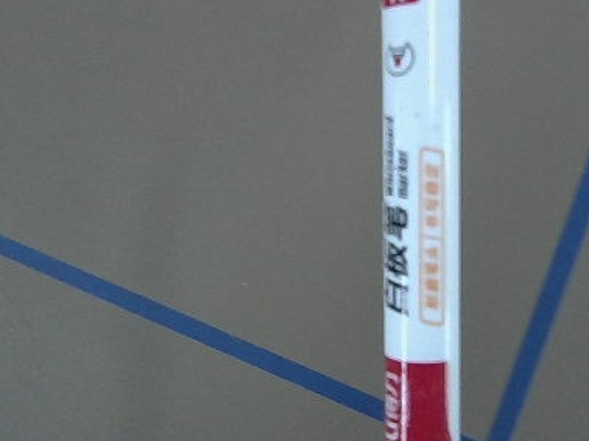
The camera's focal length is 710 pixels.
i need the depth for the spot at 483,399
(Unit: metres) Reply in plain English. It's about 0.332 m away.
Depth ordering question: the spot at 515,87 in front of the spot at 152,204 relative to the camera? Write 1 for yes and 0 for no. 1
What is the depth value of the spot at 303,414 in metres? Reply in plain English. 0.360 m from the camera.
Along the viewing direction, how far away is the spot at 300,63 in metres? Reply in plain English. 0.344 m.
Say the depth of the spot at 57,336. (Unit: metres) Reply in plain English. 0.399 m, roughly.
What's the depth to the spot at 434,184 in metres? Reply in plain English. It's roughly 0.121 m from the lens.
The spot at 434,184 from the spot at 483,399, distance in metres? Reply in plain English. The distance is about 0.239 m.
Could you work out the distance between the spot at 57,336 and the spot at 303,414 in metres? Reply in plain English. They're about 0.141 m apart.
